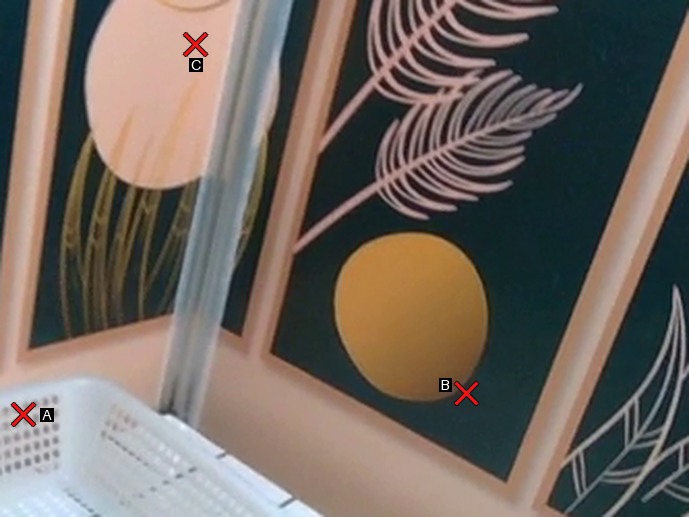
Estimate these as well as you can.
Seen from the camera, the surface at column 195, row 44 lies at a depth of 32.9 in.
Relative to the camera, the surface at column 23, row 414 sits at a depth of 29.2 in.
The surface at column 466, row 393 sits 32.4 in from the camera.
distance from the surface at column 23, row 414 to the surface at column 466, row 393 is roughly 16.9 in
